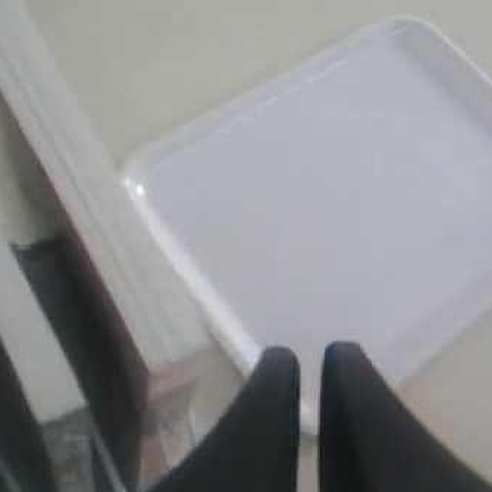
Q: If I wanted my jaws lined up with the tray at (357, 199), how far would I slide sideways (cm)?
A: Right 2.7 centimetres.
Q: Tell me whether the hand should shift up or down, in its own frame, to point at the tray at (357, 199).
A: Down.
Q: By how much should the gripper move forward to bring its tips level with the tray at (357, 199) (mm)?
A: 321 millimetres.
